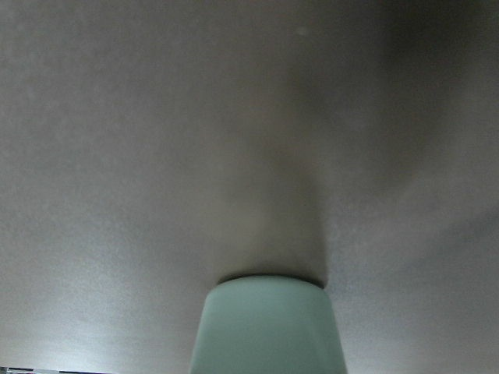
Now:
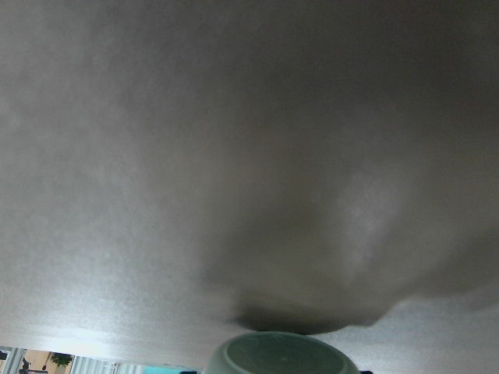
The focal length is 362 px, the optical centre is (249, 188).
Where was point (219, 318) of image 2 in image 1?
[195, 291]
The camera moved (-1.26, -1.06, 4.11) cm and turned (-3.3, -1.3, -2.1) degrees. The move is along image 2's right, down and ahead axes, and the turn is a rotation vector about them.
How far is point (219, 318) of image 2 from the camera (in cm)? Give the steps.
Match in image 1: (195, 291)
Lens distortion: small
Without the rotation = (195, 291) rotated by (3.3, 1.3, 2.1) degrees = (201, 267)
Shift in y = 267 − 318 = -51 px
Pixels from centre = 267 − 188 = 79 px
Depth = (focal length × move down − pixels from centre × move ahead) ÷ shift = (362 × (-1.06) − 79 × 4.11) ÷ (-51) = (-383.72 − 324.69) ÷ (-51) = -708.41 ÷ (-51) = 13.9 cm
